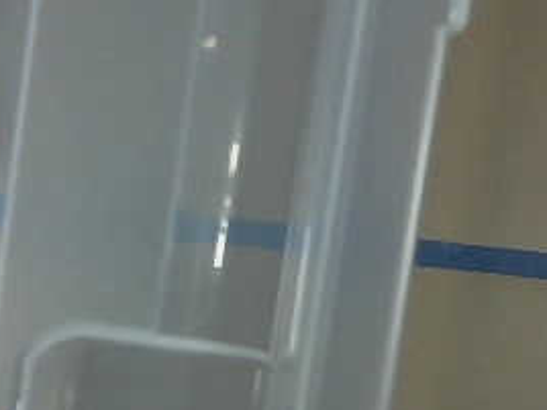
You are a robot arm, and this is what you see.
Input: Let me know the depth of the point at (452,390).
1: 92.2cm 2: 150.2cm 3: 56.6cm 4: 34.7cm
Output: 4: 34.7cm
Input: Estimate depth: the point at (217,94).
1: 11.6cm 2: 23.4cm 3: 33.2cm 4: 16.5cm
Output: 3: 33.2cm
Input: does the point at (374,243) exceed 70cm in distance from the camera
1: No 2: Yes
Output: 1: No
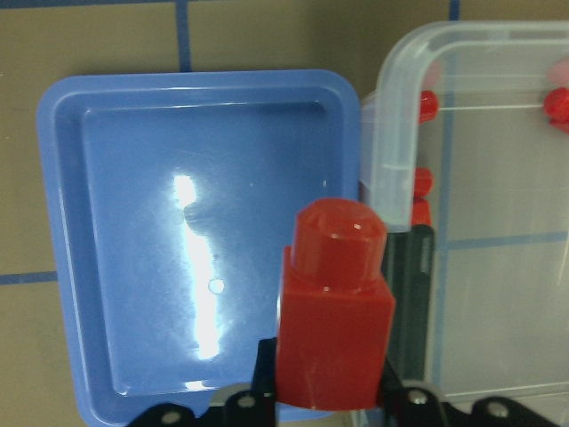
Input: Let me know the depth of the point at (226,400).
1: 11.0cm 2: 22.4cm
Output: 1: 11.0cm
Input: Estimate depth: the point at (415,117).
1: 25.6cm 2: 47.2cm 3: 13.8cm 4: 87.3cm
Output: 1: 25.6cm
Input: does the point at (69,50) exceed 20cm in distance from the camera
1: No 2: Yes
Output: 2: Yes
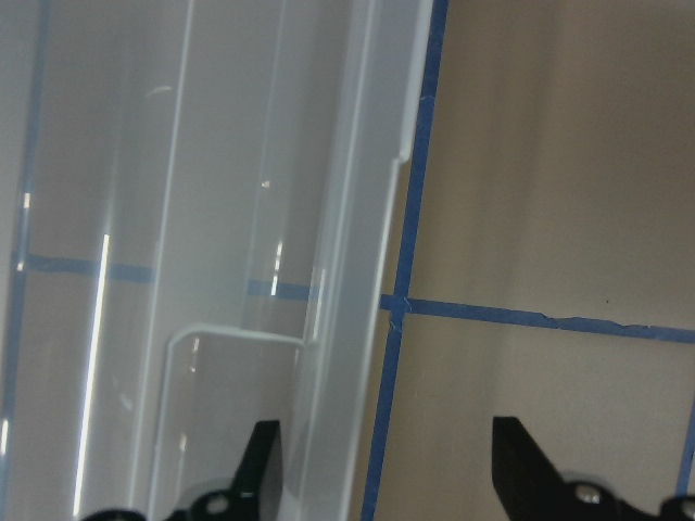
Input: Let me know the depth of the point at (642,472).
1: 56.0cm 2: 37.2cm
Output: 2: 37.2cm
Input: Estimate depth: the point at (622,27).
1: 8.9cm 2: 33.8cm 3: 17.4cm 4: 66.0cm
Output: 2: 33.8cm
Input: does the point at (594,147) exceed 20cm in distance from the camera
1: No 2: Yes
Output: 2: Yes
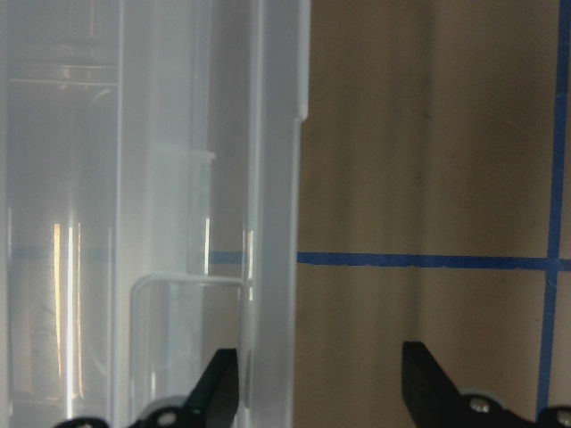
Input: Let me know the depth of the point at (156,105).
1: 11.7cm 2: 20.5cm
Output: 2: 20.5cm
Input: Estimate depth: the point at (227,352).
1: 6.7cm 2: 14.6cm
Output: 2: 14.6cm
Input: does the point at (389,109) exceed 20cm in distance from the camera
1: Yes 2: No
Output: 1: Yes
